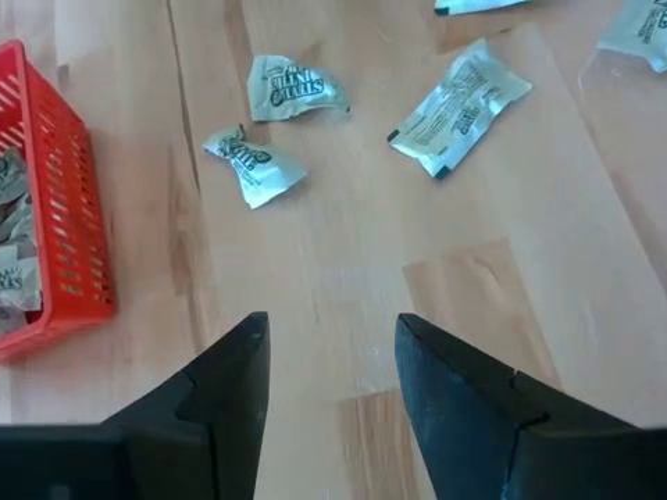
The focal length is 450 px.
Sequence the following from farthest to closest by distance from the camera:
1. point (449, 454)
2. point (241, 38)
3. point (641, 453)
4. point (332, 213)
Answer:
1. point (241, 38)
2. point (332, 213)
3. point (449, 454)
4. point (641, 453)

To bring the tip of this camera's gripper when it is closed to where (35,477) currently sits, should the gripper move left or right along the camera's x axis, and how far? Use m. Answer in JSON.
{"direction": "left", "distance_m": 0.024}

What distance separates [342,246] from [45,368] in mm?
172

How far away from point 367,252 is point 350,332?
36 mm

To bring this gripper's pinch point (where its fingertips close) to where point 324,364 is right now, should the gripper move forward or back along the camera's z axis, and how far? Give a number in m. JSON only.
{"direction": "forward", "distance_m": 0.083}

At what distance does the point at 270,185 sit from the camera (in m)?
0.21

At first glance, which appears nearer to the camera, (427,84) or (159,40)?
(427,84)

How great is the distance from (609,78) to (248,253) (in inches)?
6.73

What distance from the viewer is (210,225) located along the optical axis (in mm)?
222

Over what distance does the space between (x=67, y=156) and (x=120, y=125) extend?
0.04 metres

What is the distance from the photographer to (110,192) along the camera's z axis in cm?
24.3

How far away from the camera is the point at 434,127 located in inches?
7.98

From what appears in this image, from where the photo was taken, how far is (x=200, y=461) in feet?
0.17

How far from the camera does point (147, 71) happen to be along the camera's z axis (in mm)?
257

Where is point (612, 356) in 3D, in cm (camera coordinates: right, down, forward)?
(10.0, 3.8, 17.0)

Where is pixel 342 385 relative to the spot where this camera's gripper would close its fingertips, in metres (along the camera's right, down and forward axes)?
(0.003, 0.037, 0.079)

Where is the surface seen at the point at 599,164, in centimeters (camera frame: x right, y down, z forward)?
(10.5, -3.4, 18.7)

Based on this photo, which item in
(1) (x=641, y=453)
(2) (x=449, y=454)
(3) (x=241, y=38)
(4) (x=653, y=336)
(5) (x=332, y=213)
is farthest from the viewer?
(3) (x=241, y=38)

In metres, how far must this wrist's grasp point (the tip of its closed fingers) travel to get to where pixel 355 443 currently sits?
0.09

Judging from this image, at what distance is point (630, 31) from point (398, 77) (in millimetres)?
93

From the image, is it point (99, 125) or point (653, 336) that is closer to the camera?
point (653, 336)

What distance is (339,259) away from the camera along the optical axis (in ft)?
0.67

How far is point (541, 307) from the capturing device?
17.9 centimetres

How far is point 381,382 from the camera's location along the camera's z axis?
18.6 cm

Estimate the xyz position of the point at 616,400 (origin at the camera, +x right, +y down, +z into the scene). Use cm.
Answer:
(9.9, 5.3, 16.7)

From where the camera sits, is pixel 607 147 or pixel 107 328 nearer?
pixel 607 147

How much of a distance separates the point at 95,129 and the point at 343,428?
218mm
